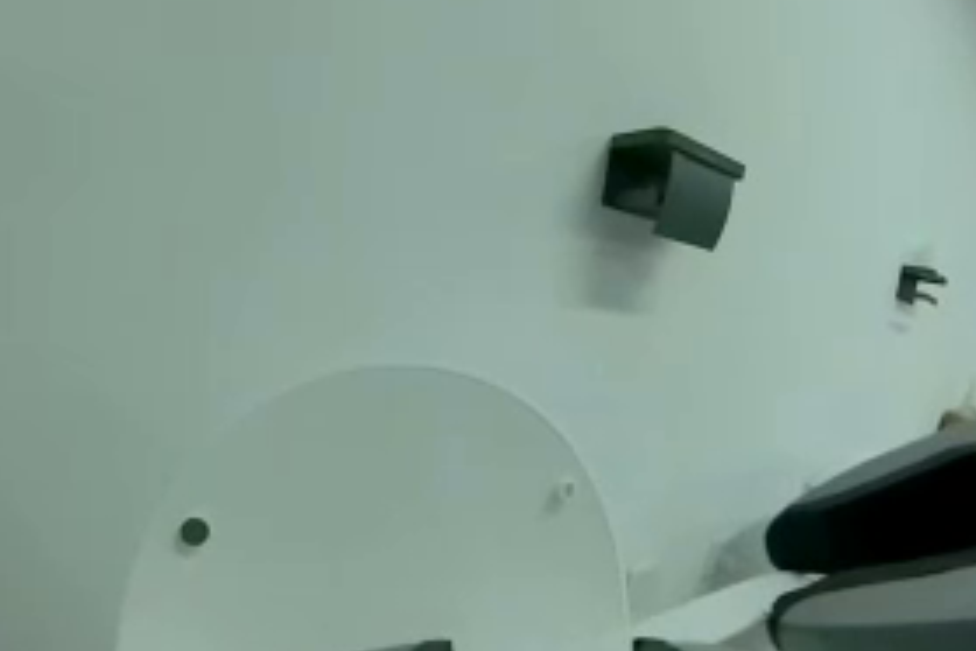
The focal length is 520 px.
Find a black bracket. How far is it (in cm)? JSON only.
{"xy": [673, 180], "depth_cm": 62.7}
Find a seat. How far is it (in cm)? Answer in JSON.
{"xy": [351, 547], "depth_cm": 31.2}
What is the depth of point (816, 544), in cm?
16.1
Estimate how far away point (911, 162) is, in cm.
121.9
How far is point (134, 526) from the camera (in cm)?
46.7
